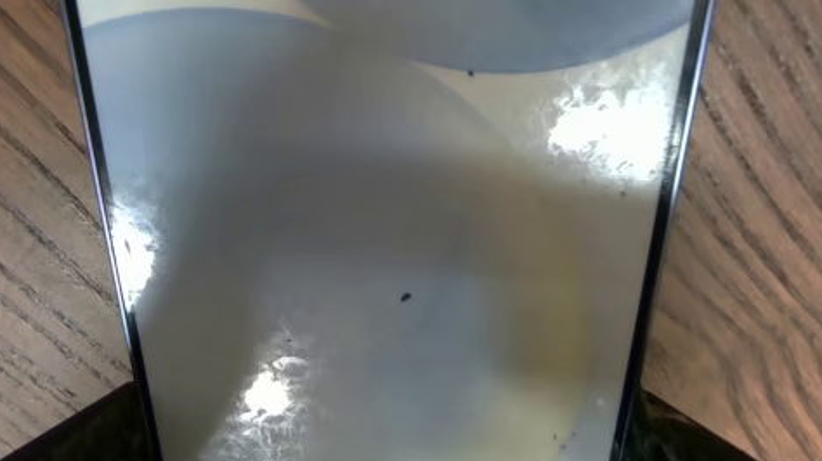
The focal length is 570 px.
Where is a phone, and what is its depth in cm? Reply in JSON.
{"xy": [389, 77], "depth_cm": 7.0}
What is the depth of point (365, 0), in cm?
6.7
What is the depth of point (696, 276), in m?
0.09
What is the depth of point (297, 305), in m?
0.08
